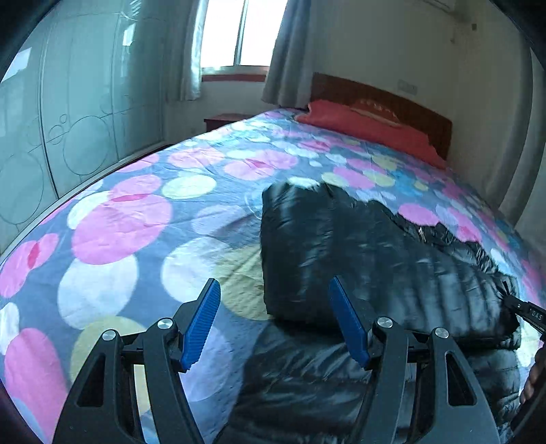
Determine whether the spot at pixel column 152, row 212 is positioned farther from the camera than the spot at pixel column 343, row 378. Reply YES or NO.
Answer:
YES
how far apart the spot at pixel column 152, row 212 and the spot at pixel column 349, row 88
Reply in plain English.
Answer:
Straight-line distance, the spot at pixel column 152, row 212 to the spot at pixel column 349, row 88: 168.7 centimeters.
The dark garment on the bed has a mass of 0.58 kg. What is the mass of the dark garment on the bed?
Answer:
0.58 kg
How far do you reckon the bed at column 119, row 219 is from the spot at pixel column 343, row 378? Answer in a sentence.
Answer:
The spot at pixel column 343, row 378 lies at a distance from the bed at column 119, row 219 of about 34.1 centimeters.
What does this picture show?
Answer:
It shows a bedroom where a dark piece of clothing lies on a bed with a blue and pink dotted cover, with blue and black gripper fingers in front.
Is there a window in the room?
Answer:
Yes, there is a window in the back wall.
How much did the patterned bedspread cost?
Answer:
I can't tell the price of the bedspread from the photo.
